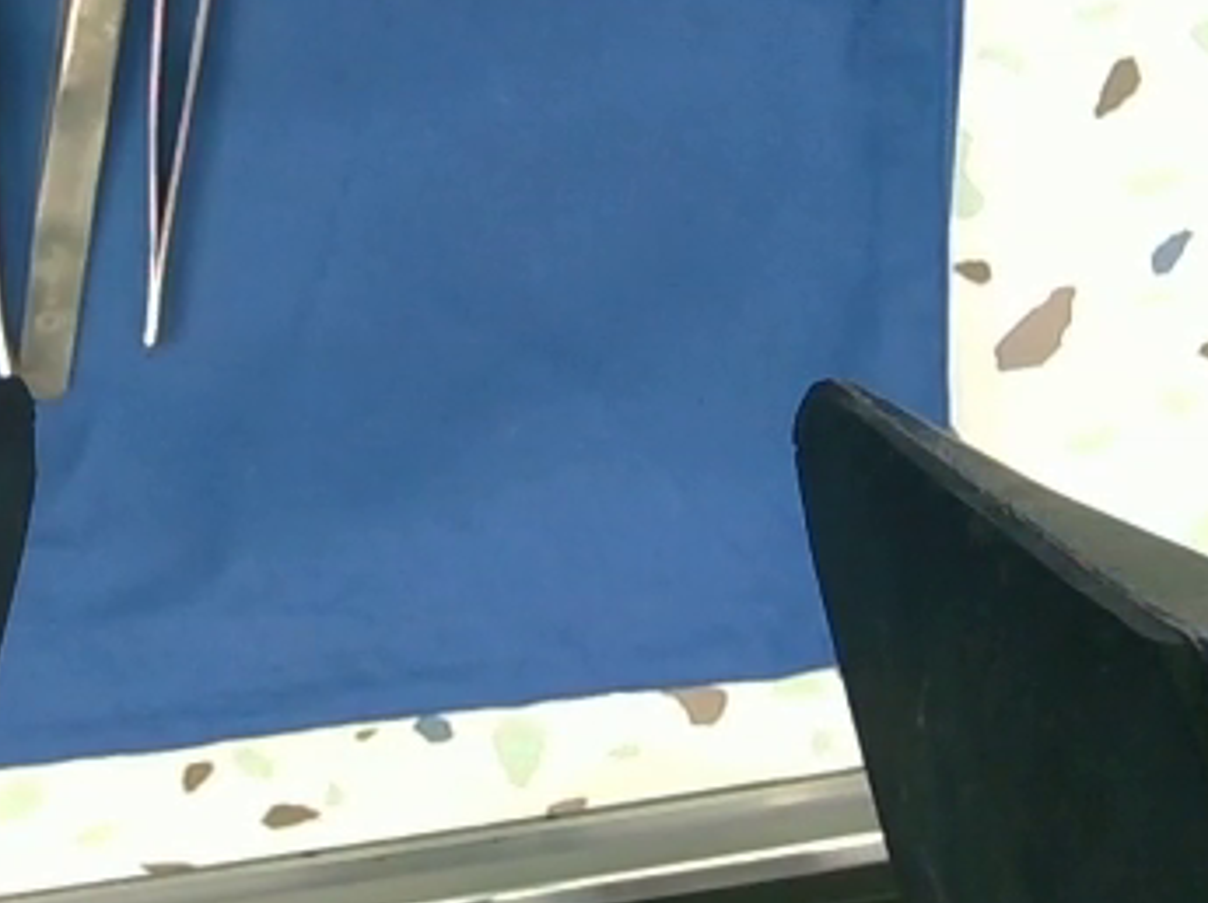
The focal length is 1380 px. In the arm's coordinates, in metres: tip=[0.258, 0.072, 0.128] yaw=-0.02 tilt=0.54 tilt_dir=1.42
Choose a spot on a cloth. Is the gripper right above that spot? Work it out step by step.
Cloth: at (575, 152)
Spot straight below the gripper: (373, 154)
Gap right in the image ≈ 0.037 m
Gap up in the image ≈ -0.001 m
Image right, in the arm's axes = (cos(yaw), sin(yaw)) = (cos(-0.02), sin(-0.02)) = (1.000, -0.020)
Image up, in the arm's axes = (-sin(yaw), cos(yaw)) = (0.020, 1.000)
Move = gap right · image right + gap up · image up = 0.037 · (1.000, -0.020) + (-0.001) · (0.020, 1.000) = (0.037, -0.002) m
Goal = tip + move = (0.258, 0.072) + (0.037, -0.002) = (0.295, 0.070) m
Distance to move = √(0.037² + (-0.002)²) = 0.037 m
Lined up (within 0.02 m)? 0.037 ≥ 0.02, so no
